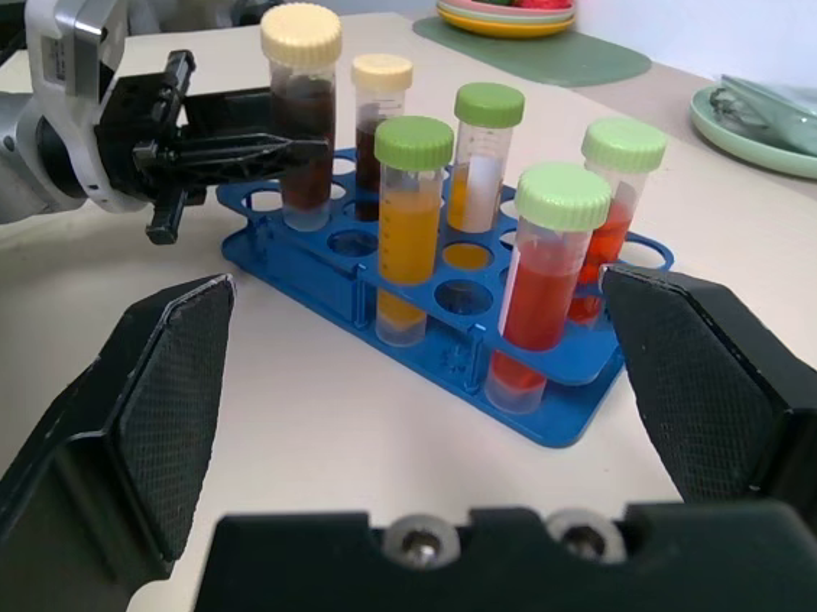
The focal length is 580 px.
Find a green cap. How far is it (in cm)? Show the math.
Position in the image: (492, 106)
Edges: (456, 105), (524, 105)
Size in the image = 524 - 456 = 68 px
Actual size ~ 3.4 cm
Distance = focal length * actual size / size in the image = 580 * 3.4 / 68 = 29.0 cm
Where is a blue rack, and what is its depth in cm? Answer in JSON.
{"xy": [326, 268], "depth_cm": 32.5}
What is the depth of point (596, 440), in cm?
26.4
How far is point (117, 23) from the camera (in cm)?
23.1
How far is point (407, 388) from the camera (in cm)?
28.4
